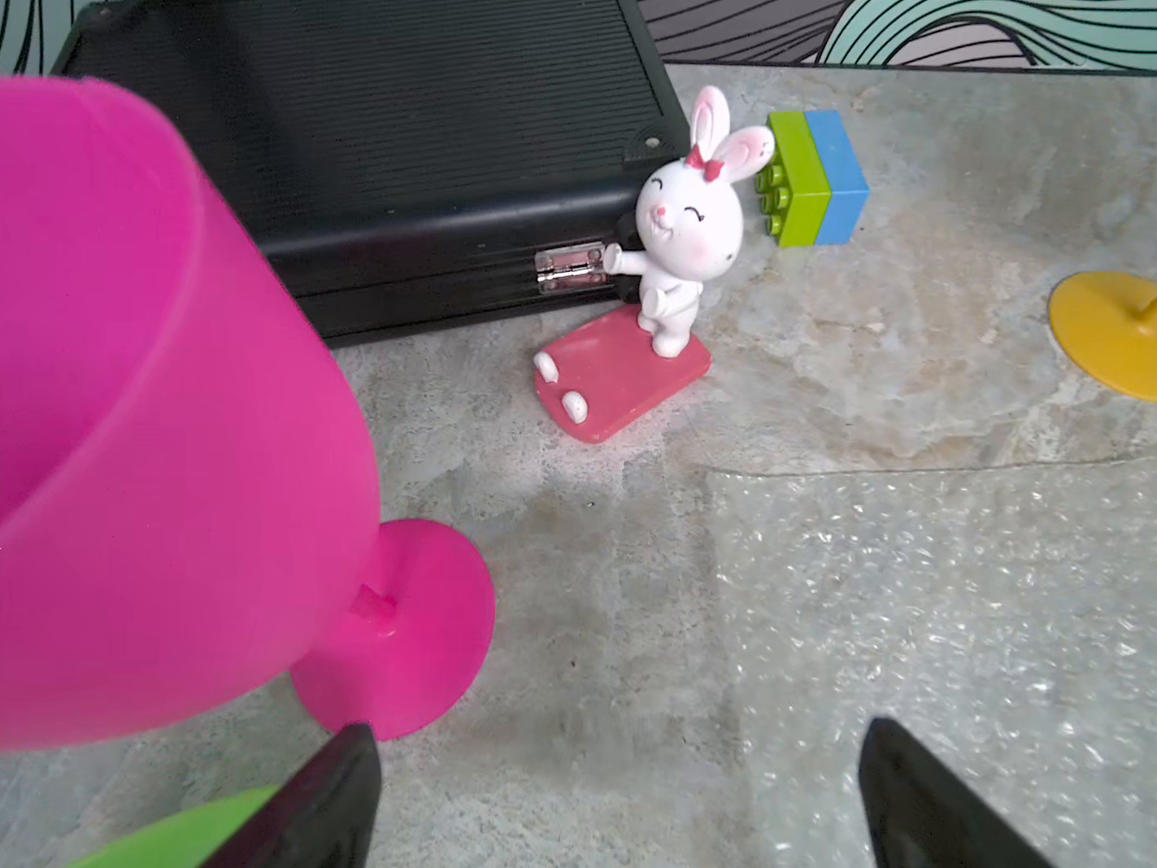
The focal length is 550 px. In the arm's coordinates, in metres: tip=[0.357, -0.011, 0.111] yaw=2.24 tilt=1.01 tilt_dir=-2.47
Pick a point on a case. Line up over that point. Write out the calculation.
Case: at (429, 128)
Going straight down, the gripper lands at: (621, 755)
Error right in the image ≈ -0.084 m
Error up in the image ≈ 0.229 m
Image right, in the arm's axes = (cos(yaw), sin(yaw)) = (cos(2.24), sin(2.24)) = (-0.620, 0.784)
Image up, in the arm's axes = (-sin(yaw), cos(yaw)) = (-0.784, -0.620)
Move = error right × image right + error up × image up = -0.084 × (-0.620, 0.784) + 0.229 × (-0.784, -0.620) = (-0.127, -0.208) m
Target = tip + move = (0.357, -0.011) + (-0.127, -0.208) = (0.230, -0.219) m
Length of the move = √((-0.127)² + (-0.208)²) = 0.244 m
Lined up already (within 0.02 m)? 0.244 ≥ 0.02, so no
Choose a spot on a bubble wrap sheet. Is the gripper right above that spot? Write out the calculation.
Bubble wrap sheet: at (1128, 633)
Going straight down, the gripper lands at: (621, 755)
Error right in the image ≈ 0.185 m
Error up in the image ≈ 0.035 m
Image right, in the arm's axes = (cos(yaw), sin(yaw)) = (cos(2.24), sin(2.24)) = (-0.620, 0.784)
Image up, in the arm's axes = (-sin(yaw), cos(yaw)) = (-0.784, -0.620)
Move = error right × image right + error up × image up = 0.185 × (-0.620, 0.784) + 0.035 × (-0.784, -0.620) = (-0.142, 0.123) m
Target = tip + move = (0.357, -0.011) + (-0.142, 0.123) = (0.215, 0.112) m
Length of the move = √((-0.142)² + 0.123²) = 0.188 m
Lined up (within 0.02 m)? 0.188 ≥ 0.02, so no
